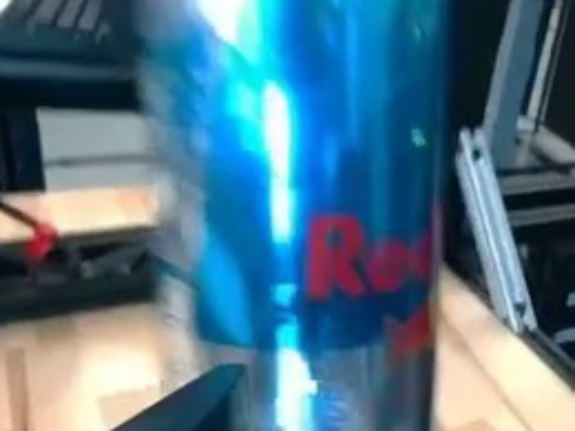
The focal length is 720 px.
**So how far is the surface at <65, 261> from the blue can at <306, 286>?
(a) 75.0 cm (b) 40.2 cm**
(b) 40.2 cm

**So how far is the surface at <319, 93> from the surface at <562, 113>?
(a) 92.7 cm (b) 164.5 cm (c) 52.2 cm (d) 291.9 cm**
(d) 291.9 cm

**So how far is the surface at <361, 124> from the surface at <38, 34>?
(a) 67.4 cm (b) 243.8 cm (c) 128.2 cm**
(a) 67.4 cm

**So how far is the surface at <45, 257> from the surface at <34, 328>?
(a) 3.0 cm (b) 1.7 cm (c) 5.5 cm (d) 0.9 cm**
(c) 5.5 cm

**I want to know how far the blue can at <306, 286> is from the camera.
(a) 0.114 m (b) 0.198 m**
(a) 0.114 m

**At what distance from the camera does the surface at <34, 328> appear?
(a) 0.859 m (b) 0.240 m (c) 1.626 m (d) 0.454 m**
(d) 0.454 m

